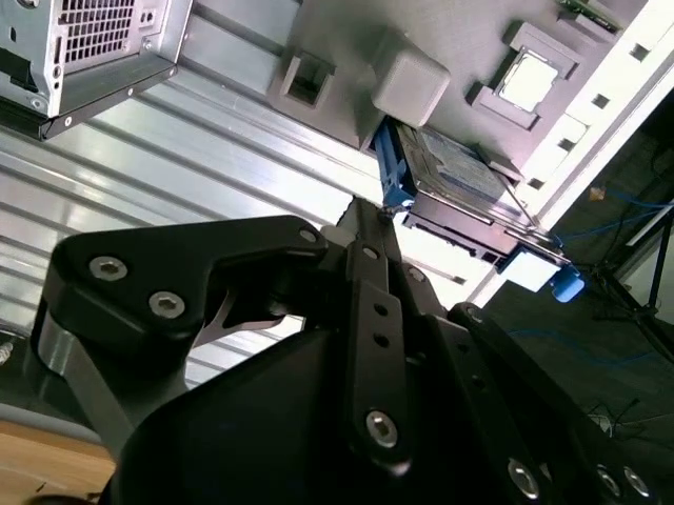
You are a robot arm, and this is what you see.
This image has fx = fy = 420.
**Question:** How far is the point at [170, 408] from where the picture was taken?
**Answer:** 2.4 inches.

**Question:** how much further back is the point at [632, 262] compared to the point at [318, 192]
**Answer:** 33.9 inches.

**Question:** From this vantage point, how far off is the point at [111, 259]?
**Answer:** 3.0 inches.

